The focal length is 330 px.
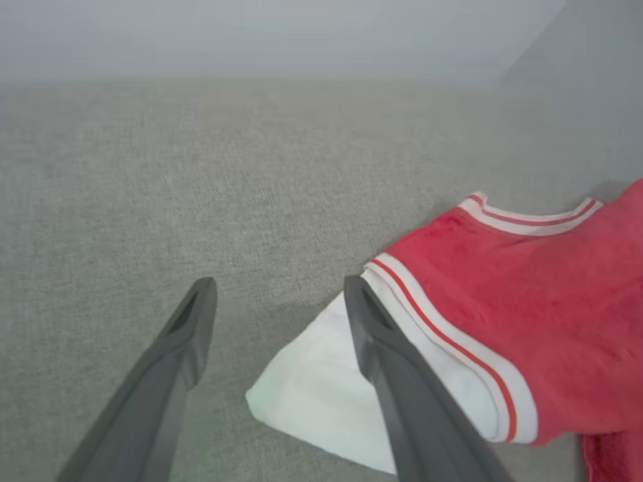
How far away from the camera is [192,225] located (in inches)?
7.53

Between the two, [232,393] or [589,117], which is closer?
[232,393]

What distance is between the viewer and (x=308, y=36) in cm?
43.6

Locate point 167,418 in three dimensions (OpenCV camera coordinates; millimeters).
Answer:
(-31, 36, 64)

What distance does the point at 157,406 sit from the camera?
6.3 cm

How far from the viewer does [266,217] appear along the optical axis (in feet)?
0.689

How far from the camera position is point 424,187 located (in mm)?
269

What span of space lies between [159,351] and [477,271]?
0.195 m

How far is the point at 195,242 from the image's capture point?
0.615 feet

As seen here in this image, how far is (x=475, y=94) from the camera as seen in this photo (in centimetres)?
37.9

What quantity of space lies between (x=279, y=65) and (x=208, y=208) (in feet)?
1.132

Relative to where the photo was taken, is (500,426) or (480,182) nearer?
(500,426)

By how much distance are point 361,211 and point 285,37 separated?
32.2cm

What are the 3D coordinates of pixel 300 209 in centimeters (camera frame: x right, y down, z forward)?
(-1.4, -2.1, 22.1)

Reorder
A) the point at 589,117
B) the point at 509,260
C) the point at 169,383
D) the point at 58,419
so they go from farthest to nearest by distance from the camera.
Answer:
the point at 589,117, the point at 509,260, the point at 58,419, the point at 169,383

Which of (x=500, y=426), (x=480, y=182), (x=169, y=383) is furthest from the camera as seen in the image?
(x=480, y=182)

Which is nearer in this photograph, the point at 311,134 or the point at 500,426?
the point at 500,426

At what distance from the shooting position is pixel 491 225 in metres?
0.252

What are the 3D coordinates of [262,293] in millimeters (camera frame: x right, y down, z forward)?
(-34, 30, 186)

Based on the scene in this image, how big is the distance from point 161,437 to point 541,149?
0.412m

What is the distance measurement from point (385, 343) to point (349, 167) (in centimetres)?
19.0

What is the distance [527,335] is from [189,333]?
0.182m

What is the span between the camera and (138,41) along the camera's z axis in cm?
35.7
